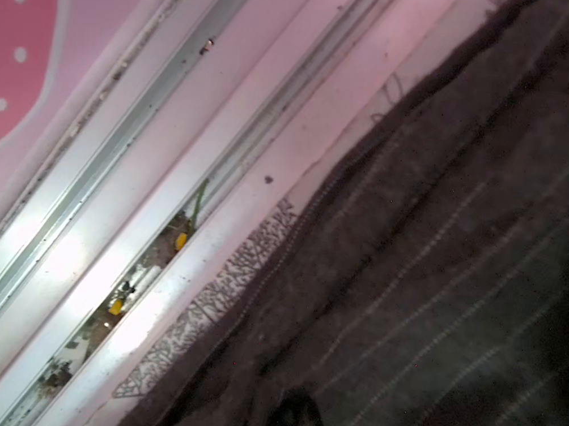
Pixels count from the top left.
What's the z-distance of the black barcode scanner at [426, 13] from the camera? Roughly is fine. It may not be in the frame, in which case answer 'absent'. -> absent
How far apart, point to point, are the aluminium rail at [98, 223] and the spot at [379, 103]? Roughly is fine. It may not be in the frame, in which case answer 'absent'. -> 9 centimetres
